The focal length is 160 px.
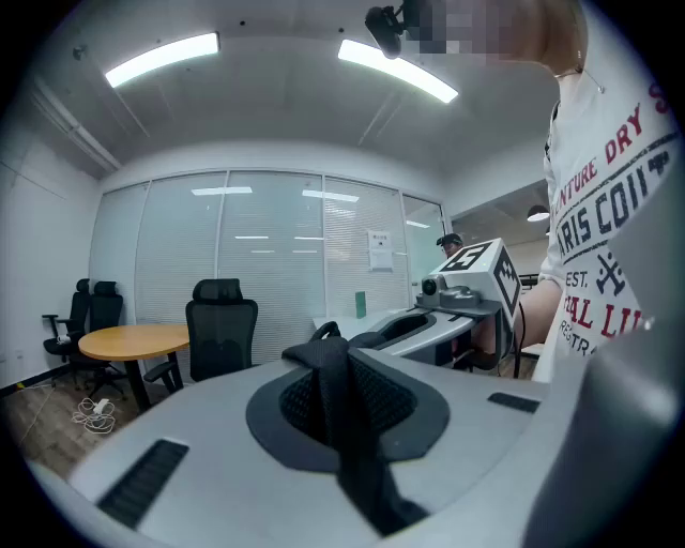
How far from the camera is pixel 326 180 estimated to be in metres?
1.693

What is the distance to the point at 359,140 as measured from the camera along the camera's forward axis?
1874mm

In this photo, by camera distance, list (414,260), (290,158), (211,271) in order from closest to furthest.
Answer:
(211,271) < (290,158) < (414,260)

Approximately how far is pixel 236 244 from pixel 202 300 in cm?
69.5

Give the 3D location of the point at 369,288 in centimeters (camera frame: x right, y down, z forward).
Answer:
(29.5, 18.3, 171.1)

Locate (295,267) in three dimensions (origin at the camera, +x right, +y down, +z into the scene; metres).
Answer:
(-0.442, -0.042, 1.504)

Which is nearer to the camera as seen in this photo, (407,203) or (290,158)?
(290,158)

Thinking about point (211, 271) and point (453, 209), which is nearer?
point (211, 271)

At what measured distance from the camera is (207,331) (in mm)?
825

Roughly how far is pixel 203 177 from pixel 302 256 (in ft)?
4.674

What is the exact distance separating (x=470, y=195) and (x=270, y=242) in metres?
2.807

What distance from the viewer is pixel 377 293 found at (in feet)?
5.682

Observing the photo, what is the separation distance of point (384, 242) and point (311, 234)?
83.9cm

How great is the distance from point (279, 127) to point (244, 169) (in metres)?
0.789

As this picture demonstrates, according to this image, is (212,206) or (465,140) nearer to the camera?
(212,206)

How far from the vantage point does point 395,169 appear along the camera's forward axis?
2021 millimetres

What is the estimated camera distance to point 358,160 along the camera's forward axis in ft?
6.058

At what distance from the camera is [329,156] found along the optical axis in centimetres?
172.9

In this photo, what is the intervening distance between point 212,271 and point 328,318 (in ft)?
3.869

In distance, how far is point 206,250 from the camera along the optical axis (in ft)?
4.105

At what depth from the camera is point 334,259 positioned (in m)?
1.623

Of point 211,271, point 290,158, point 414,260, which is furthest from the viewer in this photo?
point 414,260

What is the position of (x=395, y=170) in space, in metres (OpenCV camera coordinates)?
(0.755, -1.434, 2.016)
